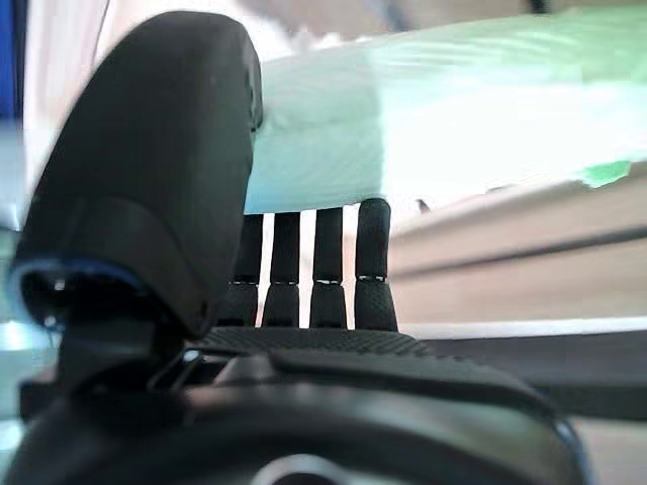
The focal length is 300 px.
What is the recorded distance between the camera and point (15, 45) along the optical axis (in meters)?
0.35

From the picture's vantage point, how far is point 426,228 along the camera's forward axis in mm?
348

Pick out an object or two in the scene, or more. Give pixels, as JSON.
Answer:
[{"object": "pale green vegetable", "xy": [455, 112]}]

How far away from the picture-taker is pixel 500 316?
266mm

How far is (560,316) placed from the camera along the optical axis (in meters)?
0.24

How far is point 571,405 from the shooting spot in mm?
231
